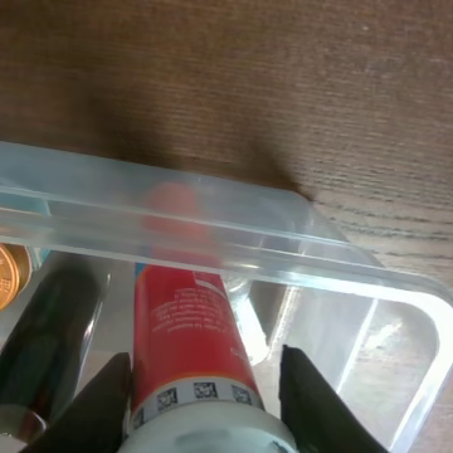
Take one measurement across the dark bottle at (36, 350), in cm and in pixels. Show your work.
Physical size: about 3.2 cm
Opposite edges: (9, 336), (80, 374)
Apparent size = sqrt((80 - 9)^2 + (374 - 336)^2) = 81 px
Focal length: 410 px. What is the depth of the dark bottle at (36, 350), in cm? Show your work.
Distance = focal length * physical size / apparent size = 410 * 3.2 / 81 = 16.2 cm
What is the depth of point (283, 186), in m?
0.20
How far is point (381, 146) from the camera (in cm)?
19.0
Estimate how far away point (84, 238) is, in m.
0.10
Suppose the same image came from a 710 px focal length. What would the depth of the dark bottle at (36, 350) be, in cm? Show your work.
Distance = focal length * physical size / apparent size = 710 * 3.2 / 81 = 28.0 cm
